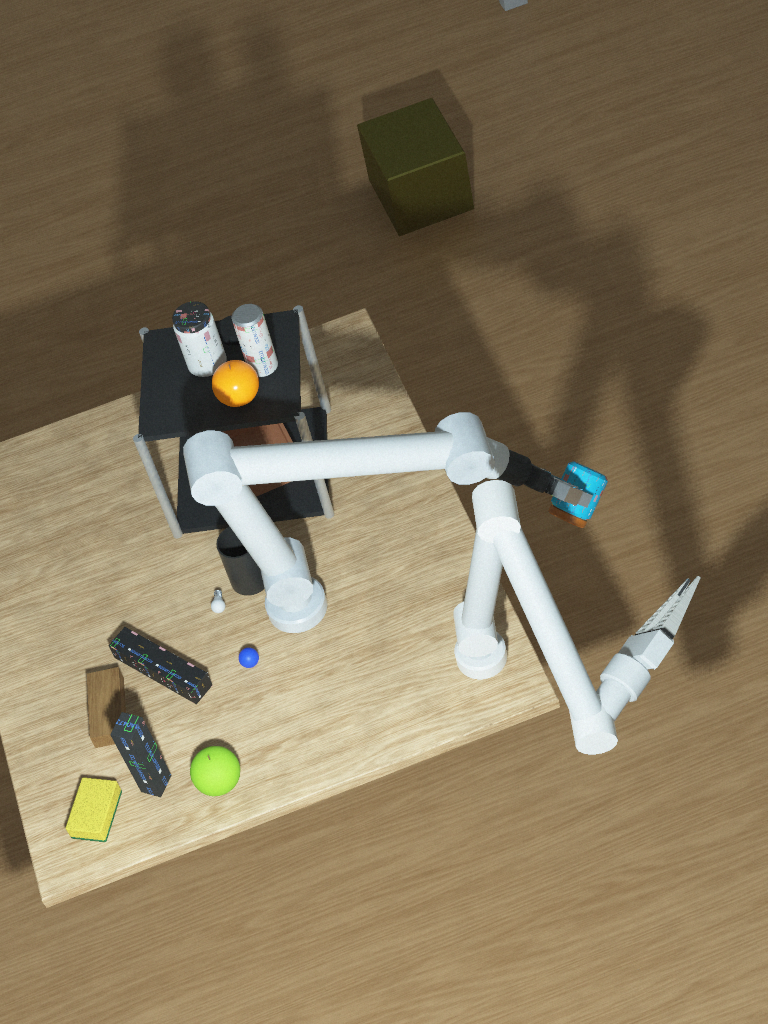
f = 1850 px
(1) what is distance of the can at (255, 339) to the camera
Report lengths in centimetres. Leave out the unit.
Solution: 309
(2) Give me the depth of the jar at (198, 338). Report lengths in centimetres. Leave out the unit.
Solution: 311
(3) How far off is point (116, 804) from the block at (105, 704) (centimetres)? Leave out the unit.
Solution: 18
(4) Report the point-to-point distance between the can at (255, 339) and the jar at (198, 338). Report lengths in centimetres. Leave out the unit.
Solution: 10
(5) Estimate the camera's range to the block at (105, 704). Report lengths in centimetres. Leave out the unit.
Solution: 310
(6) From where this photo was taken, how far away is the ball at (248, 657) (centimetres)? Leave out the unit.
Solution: 312
